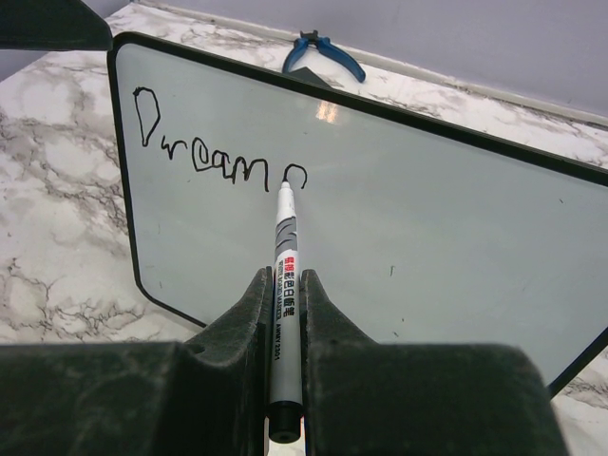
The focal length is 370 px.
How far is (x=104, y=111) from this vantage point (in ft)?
1.595

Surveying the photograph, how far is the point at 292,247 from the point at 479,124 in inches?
17.85

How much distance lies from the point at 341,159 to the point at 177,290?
181 millimetres

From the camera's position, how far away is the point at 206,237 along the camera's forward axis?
0.250 m

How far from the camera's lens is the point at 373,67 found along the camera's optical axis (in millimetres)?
575

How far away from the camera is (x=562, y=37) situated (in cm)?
49.0

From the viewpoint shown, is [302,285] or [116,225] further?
[116,225]

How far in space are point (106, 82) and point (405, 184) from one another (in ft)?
1.689

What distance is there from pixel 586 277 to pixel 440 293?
0.067 m

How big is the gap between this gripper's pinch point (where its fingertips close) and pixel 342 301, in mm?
95

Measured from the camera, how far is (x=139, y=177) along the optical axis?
0.244 meters

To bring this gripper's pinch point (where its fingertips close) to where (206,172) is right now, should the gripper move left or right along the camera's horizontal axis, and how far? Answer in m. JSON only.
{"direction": "left", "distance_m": 0.054}

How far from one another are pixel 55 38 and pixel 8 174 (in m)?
0.336

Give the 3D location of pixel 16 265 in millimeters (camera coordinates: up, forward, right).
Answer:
(-33, 350, -276)

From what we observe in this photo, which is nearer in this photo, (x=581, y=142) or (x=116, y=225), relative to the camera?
(x=116, y=225)

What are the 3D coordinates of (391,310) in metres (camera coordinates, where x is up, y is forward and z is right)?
(-0.048, 0.226, 0.051)

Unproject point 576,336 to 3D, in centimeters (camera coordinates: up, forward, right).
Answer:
(-5.4, 18.7, 13.7)

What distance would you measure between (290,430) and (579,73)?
0.634 m

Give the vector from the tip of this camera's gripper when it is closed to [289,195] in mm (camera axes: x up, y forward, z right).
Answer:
(37, 37, -3)

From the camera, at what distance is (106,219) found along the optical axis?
384mm

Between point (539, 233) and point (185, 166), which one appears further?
point (185, 166)

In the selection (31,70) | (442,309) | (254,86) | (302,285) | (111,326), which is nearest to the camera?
(302,285)

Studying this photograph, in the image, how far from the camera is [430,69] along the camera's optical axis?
589 mm

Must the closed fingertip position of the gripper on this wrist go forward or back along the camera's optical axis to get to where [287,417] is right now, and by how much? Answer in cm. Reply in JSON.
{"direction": "back", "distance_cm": 6.1}

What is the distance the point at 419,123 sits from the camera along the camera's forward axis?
0.164 m

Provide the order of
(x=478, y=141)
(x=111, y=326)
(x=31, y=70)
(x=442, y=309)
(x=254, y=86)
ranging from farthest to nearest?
(x=31, y=70) → (x=111, y=326) → (x=442, y=309) → (x=254, y=86) → (x=478, y=141)

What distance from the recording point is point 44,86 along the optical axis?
513 millimetres
